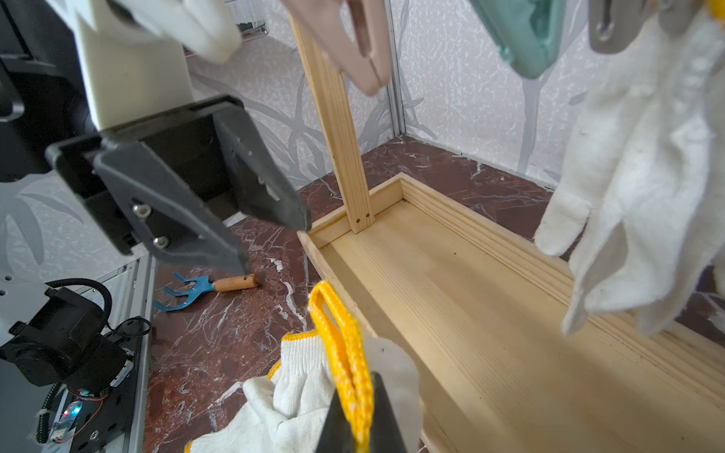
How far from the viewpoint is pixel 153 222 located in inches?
5.57

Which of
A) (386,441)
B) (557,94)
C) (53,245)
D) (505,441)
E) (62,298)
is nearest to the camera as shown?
(386,441)

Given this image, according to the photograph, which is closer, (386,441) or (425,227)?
(386,441)

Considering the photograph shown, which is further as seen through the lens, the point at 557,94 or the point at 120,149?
the point at 557,94

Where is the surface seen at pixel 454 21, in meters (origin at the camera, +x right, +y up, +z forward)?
(0.182, 0.377, 0.541)

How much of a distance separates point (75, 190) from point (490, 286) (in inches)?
15.98

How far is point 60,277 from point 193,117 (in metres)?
0.734

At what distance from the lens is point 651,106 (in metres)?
0.128

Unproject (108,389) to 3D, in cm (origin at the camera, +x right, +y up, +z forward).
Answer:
(-36.6, -21.9, 38.3)

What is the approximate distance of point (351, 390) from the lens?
0.074 meters

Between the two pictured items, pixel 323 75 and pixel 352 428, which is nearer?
pixel 352 428

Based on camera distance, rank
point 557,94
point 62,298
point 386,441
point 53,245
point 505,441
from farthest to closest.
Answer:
point 53,245 → point 557,94 → point 62,298 → point 505,441 → point 386,441

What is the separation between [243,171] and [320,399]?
0.747ft

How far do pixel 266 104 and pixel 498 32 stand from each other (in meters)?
0.658

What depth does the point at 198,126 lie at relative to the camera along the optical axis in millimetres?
151

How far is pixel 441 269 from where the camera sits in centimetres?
41.1

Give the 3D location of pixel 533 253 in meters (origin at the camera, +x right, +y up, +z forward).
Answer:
(0.211, -0.031, 0.341)

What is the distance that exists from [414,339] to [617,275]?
231mm

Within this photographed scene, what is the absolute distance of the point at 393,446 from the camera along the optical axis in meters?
0.065

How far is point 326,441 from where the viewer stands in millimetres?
65

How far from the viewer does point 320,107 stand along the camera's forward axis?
378mm

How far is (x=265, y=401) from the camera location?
29.1cm

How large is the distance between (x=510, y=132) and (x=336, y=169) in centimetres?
37.1
